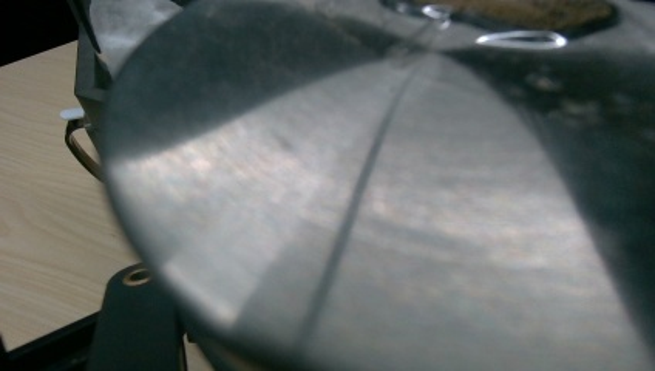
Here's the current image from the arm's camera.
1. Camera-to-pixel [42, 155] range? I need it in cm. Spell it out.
Thirty-four centimetres
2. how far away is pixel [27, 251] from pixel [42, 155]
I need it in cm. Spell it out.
Thirteen centimetres
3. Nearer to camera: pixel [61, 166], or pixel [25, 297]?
Pixel [25, 297]
